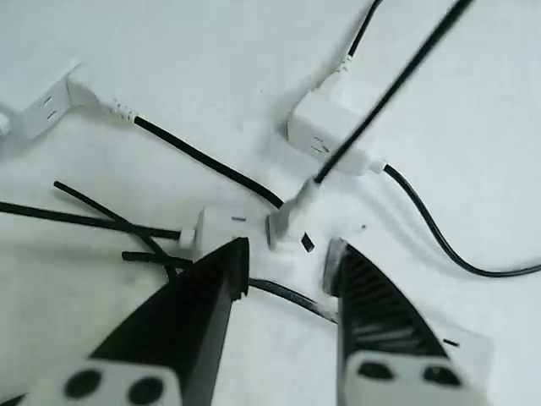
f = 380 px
The distance from the camera to the outlet socket at (325,135) comes out to 20.0 cm.
The spot at pixel (33,349) has a depth from the camera of 19.2 cm.
From the look of it, the spot at pixel (153,238) is 20.9 cm from the camera.
The spot at pixel (385,189) is at a depth of 21.8 cm.
Between the spot at pixel (393,223) and the spot at pixel (370,21), the more distant from the lens is the spot at pixel (370,21).
Along the camera's viewing axis, the spot at pixel (149,344) is 8.5 cm out.
From the lens, the spot at pixel (262,360) is about 19.1 cm away.
